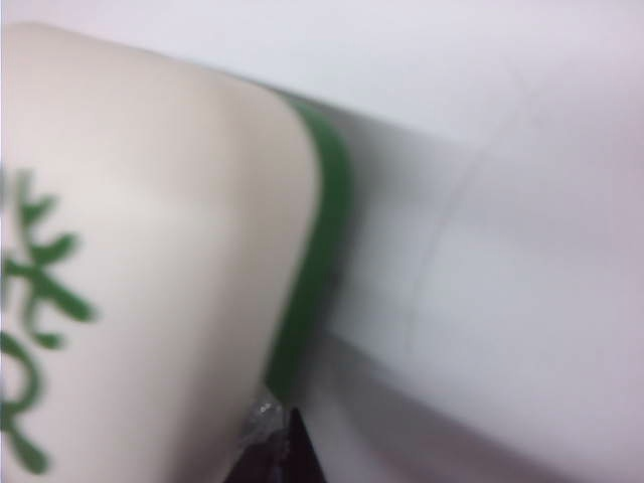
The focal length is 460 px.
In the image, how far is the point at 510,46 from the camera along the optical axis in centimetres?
10.5

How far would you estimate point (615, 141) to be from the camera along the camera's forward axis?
9.7cm

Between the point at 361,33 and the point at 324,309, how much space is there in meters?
0.07

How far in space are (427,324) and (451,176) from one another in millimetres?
38

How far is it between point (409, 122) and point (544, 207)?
0.04m

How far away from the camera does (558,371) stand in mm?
104

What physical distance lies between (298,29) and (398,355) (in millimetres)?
94

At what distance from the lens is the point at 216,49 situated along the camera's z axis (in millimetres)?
143

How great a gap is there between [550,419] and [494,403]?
1.2 cm

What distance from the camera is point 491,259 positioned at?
10.9 cm

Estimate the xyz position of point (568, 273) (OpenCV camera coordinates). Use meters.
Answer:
(0.053, 0.007, 0.102)

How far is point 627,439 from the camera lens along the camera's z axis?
99mm

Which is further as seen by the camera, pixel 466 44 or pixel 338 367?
pixel 338 367

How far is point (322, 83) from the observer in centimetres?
12.7

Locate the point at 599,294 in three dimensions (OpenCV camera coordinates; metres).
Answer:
(0.059, 0.012, 0.100)

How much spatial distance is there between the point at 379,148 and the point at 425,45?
0.088ft

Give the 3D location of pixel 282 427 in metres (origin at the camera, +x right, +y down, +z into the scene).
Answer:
(-0.009, 0.037, 0.091)

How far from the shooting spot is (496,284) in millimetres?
109

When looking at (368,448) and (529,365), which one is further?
(368,448)

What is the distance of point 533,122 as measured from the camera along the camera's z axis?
10.4 cm

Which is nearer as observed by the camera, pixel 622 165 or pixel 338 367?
pixel 622 165

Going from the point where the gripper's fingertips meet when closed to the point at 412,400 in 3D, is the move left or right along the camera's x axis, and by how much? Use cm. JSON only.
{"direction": "right", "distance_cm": 3.1}

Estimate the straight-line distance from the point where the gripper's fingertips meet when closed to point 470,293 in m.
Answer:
0.05

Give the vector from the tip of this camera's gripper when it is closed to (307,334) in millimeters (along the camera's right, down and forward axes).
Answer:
(3, -10, 35)

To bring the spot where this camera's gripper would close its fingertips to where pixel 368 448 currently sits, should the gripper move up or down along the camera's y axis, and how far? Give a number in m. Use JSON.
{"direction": "down", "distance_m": 0.021}
